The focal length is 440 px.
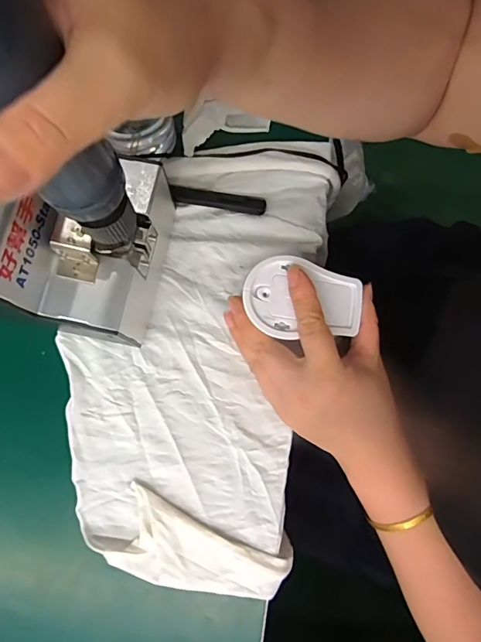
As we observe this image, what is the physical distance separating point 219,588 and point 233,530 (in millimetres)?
42

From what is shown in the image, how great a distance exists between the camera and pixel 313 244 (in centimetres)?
38.4

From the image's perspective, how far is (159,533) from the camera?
333mm

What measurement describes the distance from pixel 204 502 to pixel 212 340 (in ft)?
0.422

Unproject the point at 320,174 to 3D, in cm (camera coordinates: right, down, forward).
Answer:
(7.1, -13.1, 39.0)

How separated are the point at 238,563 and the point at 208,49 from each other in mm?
332

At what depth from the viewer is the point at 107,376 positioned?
359 millimetres

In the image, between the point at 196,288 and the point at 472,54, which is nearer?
the point at 472,54

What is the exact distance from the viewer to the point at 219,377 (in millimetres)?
363

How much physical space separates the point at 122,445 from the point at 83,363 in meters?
0.075

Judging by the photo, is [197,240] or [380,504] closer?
[380,504]

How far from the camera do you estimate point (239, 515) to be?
1.129ft

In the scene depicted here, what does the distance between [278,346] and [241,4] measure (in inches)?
8.11

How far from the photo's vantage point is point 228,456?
13.86 inches

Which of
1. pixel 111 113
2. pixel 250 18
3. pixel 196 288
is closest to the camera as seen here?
pixel 111 113

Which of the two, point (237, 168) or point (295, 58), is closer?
point (295, 58)

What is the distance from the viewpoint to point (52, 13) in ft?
0.461

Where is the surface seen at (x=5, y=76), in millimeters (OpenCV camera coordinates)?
(-68, -71, 127)

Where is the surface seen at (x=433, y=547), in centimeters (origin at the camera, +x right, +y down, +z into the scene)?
(13.6, 16.0, 31.0)

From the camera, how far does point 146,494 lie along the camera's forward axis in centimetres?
34.0

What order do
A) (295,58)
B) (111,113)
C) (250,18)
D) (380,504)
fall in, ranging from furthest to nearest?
(380,504) → (295,58) → (250,18) → (111,113)

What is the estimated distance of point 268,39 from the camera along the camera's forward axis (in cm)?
19.1

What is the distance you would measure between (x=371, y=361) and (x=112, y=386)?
206 millimetres
